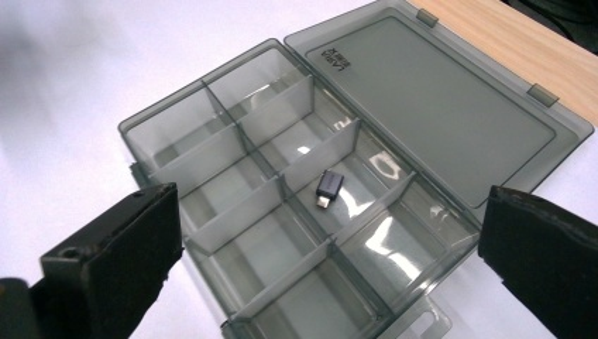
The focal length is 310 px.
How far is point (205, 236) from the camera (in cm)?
17.6
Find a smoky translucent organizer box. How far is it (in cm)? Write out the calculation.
Position in the image: (374, 102)
Opposite edges: (200, 274), (536, 85)
Apparent size = sqrt((536 - 200)**2 + (274 - 85)**2) = 386 px
Physical size ~ 28.4 cm
Distance = focal length * physical size / apparent size = 310 * 28.4 / 386 = 22.8 cm
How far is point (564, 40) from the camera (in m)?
0.286
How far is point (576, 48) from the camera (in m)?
0.279
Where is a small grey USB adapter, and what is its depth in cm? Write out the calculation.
Position in the image: (330, 181)
Opposite edges: (320, 206), (335, 173)
Apparent size = sqrt((335 - 320)**2 + (206 - 173)**2) = 36 px
Physical size ~ 2.5 cm
Distance = focal length * physical size / apparent size = 310 * 2.5 / 36 = 21.5 cm
